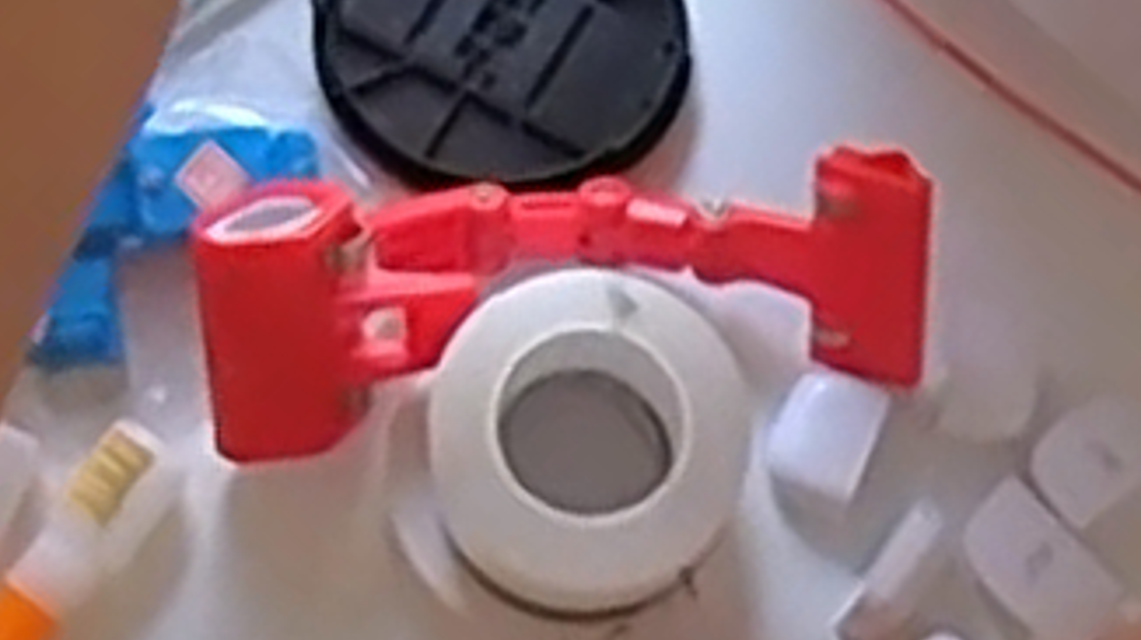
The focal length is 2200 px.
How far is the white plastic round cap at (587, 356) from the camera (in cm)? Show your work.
Opposite edges: (587, 268), (587, 618)
Actual size ≈ 7.5 cm
Size in pixels = 618 − 268 = 350 px
Distance from the camera = focal length × actual size / size in pixels = 2200 × 7.5 / 350 = 47.1 cm
